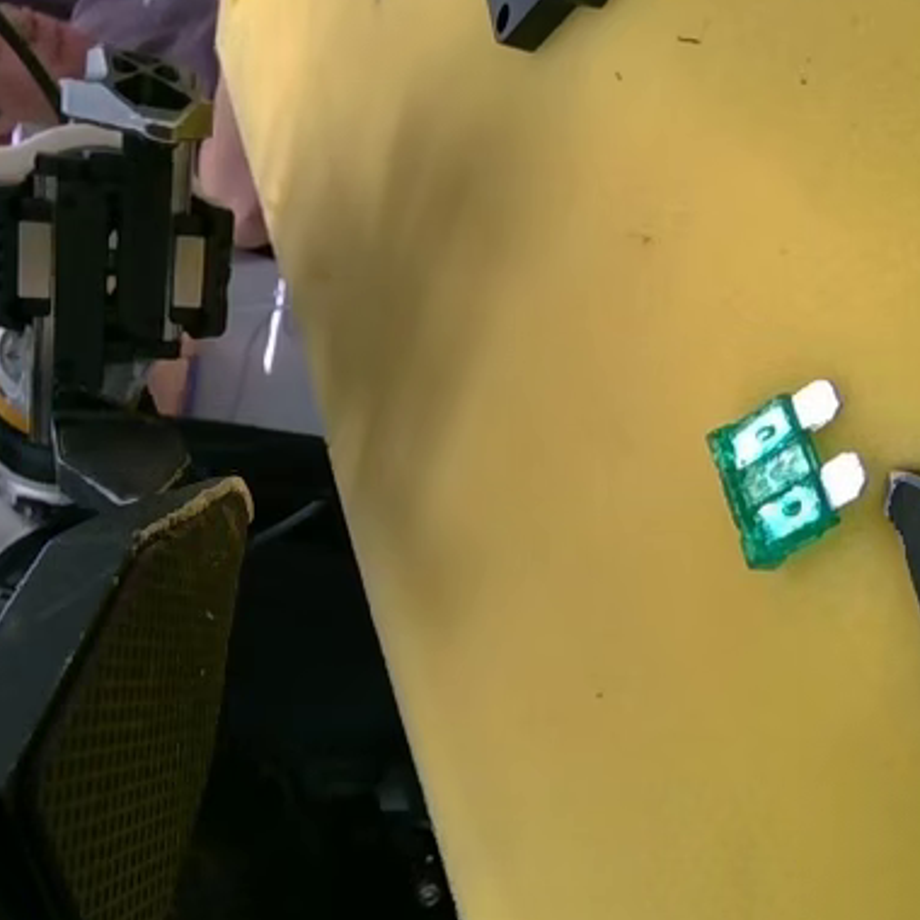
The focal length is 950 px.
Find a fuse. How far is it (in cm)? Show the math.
Position in the image: (785, 495)
Edge pixels: (766, 404), (815, 541)
Apparent size = √((815 − 766)² + (541 − 404)²) = 145 px
Physical size ≈ 1.8 cm
Depth = focal length × physical size / apparent size = 950 × 1.8 / 145 = 11.8 cm
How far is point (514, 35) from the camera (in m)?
0.18
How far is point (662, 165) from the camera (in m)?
0.14
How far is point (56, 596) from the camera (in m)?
0.07
